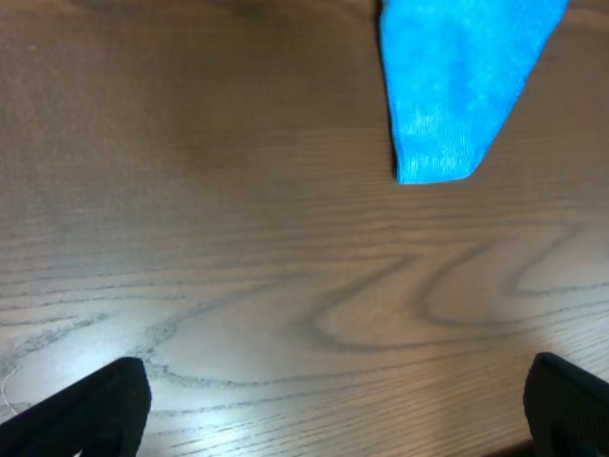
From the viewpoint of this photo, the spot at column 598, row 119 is 37.7 cm away.
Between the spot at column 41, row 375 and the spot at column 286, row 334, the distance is 15.2 cm.
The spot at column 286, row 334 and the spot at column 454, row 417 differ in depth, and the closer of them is the spot at column 286, row 334.
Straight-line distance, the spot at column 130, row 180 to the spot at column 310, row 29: 15.9 cm.
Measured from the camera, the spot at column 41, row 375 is 25.5 cm away.
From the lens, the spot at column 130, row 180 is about 26.1 cm away.
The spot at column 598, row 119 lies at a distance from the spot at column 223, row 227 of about 36.5 cm.
